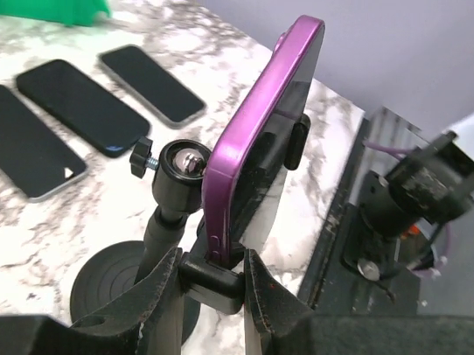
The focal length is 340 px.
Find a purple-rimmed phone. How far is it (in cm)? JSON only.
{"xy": [247, 158], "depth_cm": 8.1}
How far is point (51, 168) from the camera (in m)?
0.342
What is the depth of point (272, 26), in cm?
64.8
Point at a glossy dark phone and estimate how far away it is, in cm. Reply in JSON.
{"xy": [132, 68], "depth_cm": 46.4}
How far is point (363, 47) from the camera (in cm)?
61.5
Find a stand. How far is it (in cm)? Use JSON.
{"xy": [107, 274], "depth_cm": 29.9}
